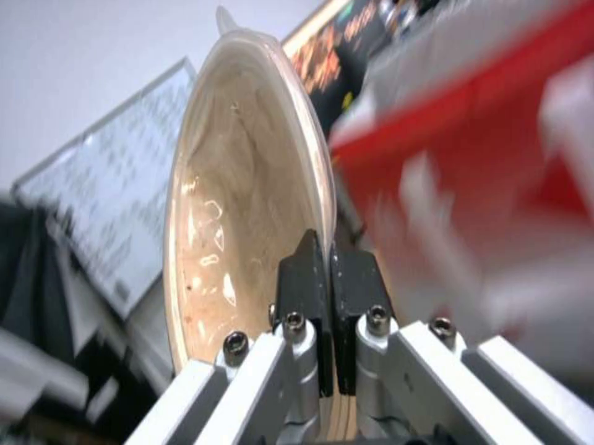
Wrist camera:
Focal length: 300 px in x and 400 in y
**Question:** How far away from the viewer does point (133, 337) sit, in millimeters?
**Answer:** 2148 mm

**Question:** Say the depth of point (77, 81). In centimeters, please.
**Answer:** 206.5 cm

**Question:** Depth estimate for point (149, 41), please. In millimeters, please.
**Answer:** 2430 mm

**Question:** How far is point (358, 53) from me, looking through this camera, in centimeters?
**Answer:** 133.7 cm

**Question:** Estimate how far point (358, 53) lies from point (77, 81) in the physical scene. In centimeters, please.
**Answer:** 195.2 cm

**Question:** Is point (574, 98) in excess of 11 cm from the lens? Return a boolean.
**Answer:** True

